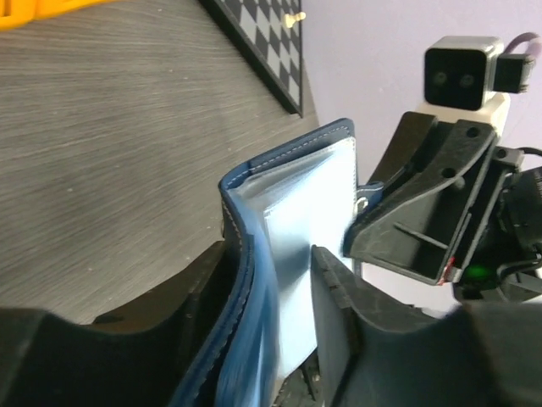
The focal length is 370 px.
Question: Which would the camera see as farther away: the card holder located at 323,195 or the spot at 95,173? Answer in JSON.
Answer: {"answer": "spot at 95,173"}

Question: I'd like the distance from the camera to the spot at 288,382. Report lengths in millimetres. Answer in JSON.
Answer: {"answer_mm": 462}

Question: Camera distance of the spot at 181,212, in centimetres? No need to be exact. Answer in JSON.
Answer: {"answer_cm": 33}

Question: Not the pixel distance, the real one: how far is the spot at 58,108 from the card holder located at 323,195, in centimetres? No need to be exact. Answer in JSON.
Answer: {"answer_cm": 19}

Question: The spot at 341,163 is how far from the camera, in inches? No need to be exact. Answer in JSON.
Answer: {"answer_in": 6}

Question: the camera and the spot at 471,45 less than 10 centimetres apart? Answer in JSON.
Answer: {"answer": false}

